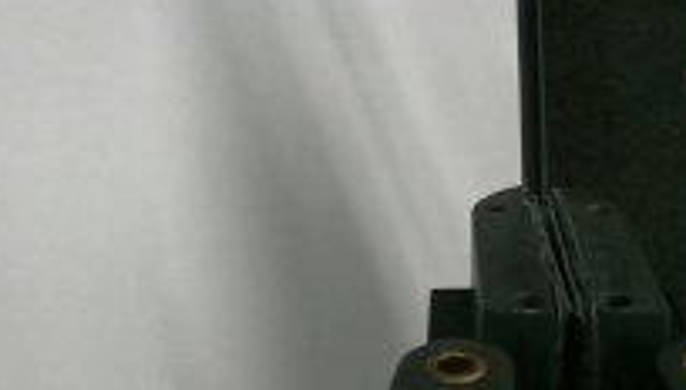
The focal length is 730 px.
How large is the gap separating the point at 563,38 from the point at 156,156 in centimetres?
10.2

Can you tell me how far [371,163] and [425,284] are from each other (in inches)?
1.51

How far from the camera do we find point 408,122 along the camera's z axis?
0.739 ft

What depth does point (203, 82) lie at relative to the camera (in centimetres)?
19.5

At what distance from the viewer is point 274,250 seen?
0.589 feet

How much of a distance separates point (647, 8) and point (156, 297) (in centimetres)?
11.2

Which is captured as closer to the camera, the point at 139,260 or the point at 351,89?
the point at 139,260

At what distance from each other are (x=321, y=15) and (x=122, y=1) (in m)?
0.059

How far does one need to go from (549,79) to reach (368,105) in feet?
0.374

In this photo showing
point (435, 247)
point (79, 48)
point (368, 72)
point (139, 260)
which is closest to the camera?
point (139, 260)

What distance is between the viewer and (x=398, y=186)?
210 millimetres

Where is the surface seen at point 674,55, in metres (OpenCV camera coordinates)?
(0.053, -0.023, 0.110)

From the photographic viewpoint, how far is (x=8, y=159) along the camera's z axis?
161 mm

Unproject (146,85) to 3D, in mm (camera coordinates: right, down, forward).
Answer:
(-46, -26, 186)

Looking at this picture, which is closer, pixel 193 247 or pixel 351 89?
pixel 193 247

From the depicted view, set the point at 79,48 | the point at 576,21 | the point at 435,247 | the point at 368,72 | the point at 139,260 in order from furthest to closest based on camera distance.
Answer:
the point at 368,72
the point at 435,247
the point at 79,48
the point at 139,260
the point at 576,21

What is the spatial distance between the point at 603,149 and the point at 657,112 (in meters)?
0.011

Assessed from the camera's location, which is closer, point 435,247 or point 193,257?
point 193,257

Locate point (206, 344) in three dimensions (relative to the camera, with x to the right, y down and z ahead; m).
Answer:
(-0.028, 0.031, 0.160)

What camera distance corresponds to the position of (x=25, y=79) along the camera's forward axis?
0.566 feet

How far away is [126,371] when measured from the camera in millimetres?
150

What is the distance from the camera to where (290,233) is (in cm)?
18.4

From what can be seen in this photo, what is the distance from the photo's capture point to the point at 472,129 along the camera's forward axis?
0.787 ft
